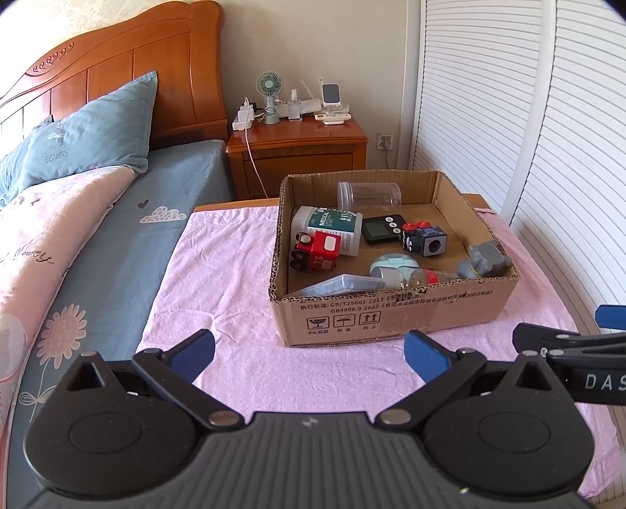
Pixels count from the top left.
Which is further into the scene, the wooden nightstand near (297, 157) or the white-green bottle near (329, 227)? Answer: the wooden nightstand
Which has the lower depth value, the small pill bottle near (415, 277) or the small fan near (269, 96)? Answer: the small pill bottle
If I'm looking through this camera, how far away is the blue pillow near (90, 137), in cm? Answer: around 72.0 cm
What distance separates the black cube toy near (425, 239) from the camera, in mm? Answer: around 332 mm
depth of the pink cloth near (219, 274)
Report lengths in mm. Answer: around 377 mm
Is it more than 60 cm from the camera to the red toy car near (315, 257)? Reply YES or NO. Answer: NO
